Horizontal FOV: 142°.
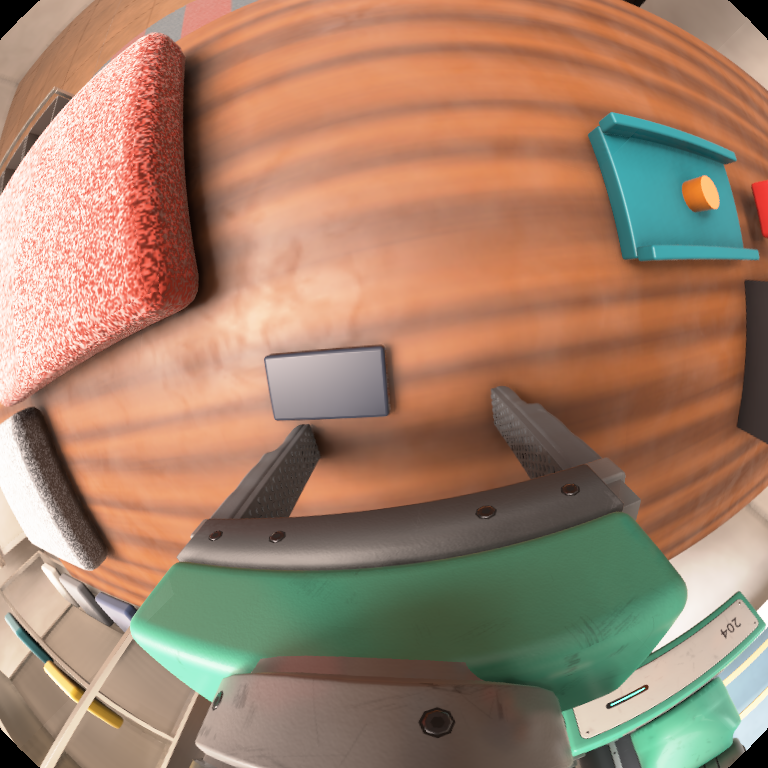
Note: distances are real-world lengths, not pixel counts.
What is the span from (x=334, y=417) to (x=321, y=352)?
0.04 metres

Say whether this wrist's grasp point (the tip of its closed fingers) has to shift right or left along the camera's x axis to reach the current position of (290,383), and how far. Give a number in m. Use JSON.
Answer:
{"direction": "left", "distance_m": 0.064}

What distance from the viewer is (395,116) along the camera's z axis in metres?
0.14

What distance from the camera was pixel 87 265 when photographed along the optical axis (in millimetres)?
113

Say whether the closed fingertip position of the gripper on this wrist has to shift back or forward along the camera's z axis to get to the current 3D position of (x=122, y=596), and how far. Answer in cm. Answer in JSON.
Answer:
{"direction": "forward", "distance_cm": 11.7}

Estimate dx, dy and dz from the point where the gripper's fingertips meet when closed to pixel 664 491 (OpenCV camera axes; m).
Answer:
(0.246, 0.074, 0.006)

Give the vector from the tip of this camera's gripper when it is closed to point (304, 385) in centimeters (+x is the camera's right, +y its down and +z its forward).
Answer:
(-5.5, -2.4, -1.3)

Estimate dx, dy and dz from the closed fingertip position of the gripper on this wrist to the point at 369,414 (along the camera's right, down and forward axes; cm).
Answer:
(-1.9, -0.8, -1.1)

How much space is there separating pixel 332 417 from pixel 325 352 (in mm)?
37

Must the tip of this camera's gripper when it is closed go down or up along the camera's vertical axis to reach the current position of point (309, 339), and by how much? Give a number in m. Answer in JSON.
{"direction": "up", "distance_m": 0.050}

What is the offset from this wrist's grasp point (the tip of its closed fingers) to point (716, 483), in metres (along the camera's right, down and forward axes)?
(0.356, 0.085, 0.003)

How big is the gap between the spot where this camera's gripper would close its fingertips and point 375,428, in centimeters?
1.6

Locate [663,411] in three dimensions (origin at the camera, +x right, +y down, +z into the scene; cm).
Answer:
(21.7, 2.1, 17.2)

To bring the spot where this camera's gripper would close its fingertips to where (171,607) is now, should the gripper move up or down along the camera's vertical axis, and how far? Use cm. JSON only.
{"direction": "down", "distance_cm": 2.3}

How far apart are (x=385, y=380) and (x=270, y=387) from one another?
0.219ft

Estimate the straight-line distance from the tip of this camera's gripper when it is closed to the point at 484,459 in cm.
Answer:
5.9

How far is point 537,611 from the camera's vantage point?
0.03 m

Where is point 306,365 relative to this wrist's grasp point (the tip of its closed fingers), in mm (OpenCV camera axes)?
(-53, -35, -16)

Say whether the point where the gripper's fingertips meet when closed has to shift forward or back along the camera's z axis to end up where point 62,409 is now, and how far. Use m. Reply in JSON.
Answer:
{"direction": "forward", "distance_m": 0.022}

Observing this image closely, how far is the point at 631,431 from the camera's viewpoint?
0.582 ft
